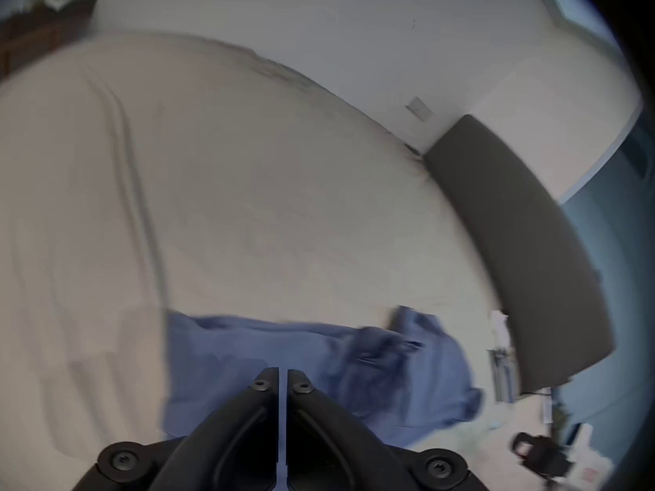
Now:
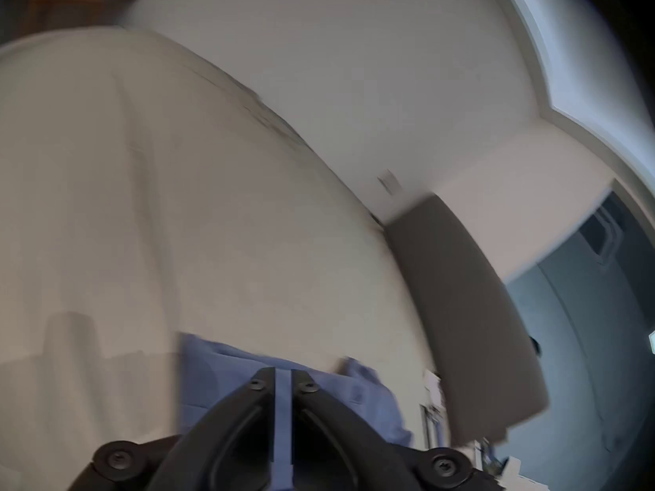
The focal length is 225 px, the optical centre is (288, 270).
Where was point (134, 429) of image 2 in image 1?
[128, 424]
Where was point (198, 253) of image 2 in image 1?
[192, 214]
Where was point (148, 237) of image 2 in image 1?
[131, 213]
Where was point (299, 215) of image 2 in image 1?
[319, 152]
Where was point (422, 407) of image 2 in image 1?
[491, 353]
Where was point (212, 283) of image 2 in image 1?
[212, 243]
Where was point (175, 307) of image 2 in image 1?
[167, 280]
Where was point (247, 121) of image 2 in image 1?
[241, 76]
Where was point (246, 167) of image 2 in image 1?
[245, 117]
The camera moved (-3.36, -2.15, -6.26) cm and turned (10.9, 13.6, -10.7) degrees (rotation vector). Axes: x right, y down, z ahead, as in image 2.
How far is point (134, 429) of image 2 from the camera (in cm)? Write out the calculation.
Match in image 1: (128, 424)
Lens distortion: too large to triangulate
Depth ≈ 12.2 cm
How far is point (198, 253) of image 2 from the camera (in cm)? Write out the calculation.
Match in image 1: (192, 214)
Lens distortion: too large to triangulate
Depth ≈ 26.9 cm
